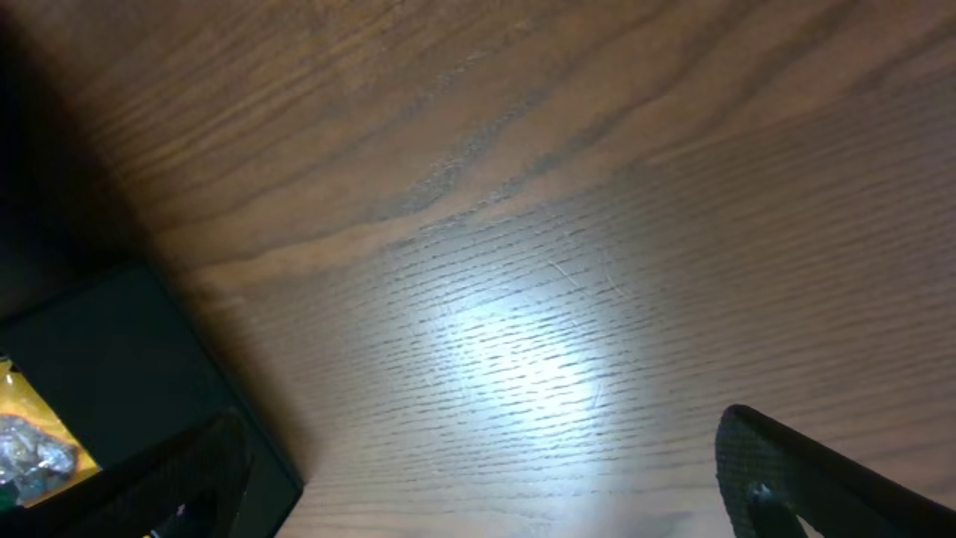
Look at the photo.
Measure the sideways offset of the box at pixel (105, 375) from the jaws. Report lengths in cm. left: 17.1 cm
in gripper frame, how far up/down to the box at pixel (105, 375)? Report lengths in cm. down: 6.7 cm
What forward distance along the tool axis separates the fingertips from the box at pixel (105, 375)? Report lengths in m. 0.108 m
